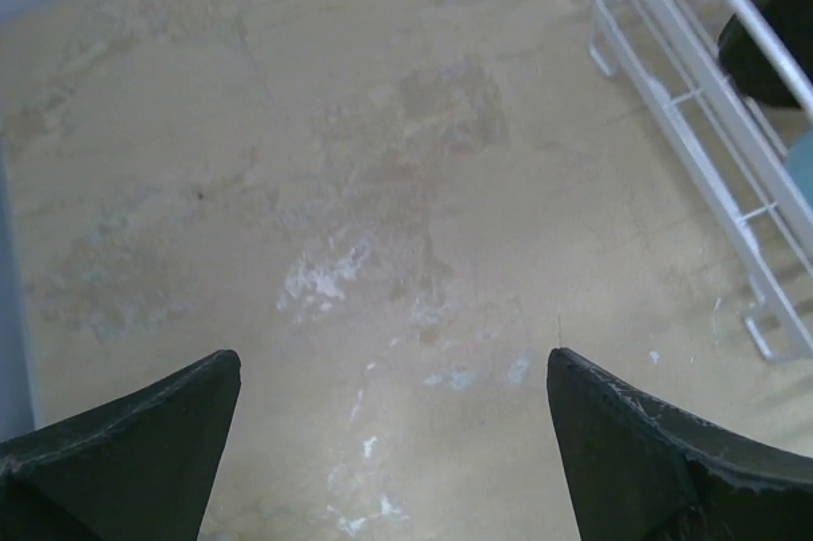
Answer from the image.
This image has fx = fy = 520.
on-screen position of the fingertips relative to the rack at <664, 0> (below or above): Below
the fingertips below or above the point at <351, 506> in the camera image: Above
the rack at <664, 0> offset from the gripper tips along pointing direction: 21.1 centimeters
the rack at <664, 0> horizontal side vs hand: Right
